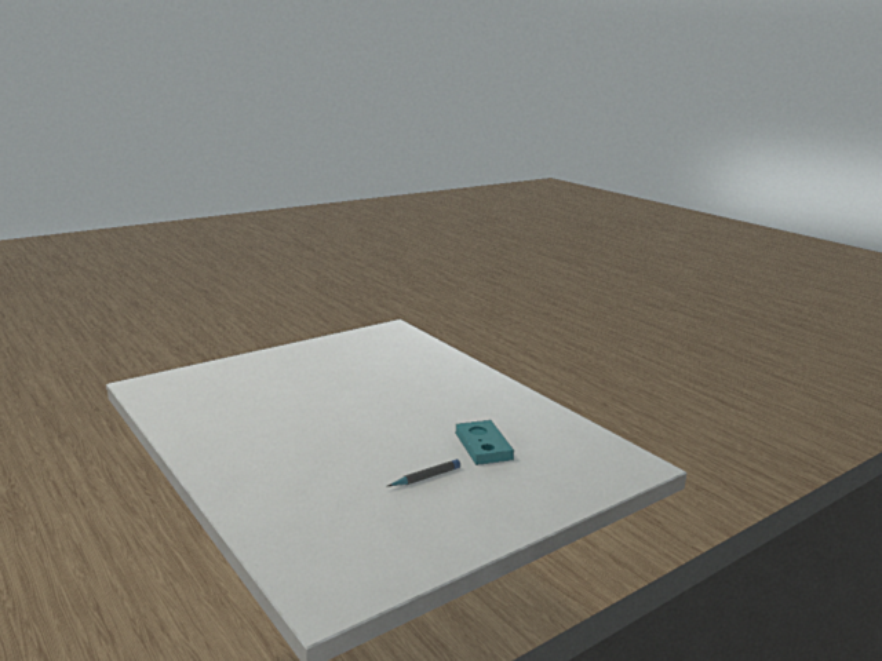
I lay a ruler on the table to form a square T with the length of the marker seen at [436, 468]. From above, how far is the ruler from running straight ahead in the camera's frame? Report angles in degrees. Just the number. 33
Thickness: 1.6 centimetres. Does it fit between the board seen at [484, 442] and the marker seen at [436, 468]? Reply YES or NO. YES.
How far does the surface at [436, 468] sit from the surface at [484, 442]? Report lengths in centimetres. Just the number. 9.8
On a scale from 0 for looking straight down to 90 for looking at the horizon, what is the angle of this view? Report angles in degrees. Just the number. 69
